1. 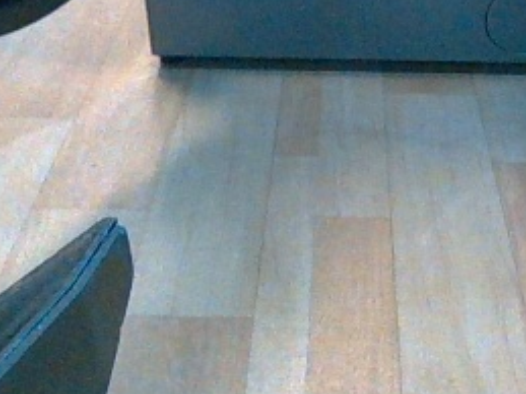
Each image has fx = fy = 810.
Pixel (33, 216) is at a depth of 95.4 cm.
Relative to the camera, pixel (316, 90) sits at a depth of 112.9 cm.
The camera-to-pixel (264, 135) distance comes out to 105.5 cm.
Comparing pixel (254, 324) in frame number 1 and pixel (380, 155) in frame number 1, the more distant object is pixel (380, 155) in frame number 1.
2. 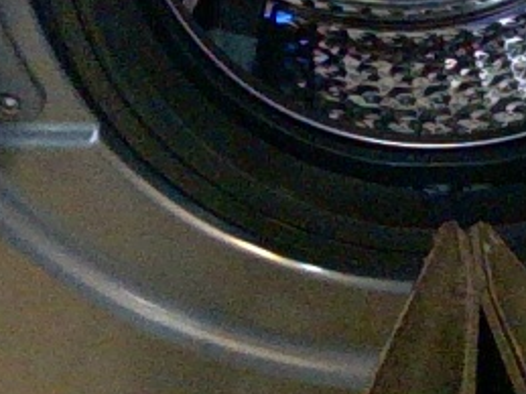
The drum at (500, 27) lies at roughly 74.9 cm from the camera.
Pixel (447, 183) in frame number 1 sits 97.4 cm from the camera.
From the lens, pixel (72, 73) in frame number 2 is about 36.5 cm away.
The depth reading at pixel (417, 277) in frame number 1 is 87.0 cm.
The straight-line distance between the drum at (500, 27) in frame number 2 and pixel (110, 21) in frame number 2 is 49.8 cm.
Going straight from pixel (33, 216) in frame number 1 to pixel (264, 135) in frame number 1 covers 29.3 cm.
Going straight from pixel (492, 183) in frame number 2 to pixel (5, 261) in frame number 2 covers 26.0 cm.
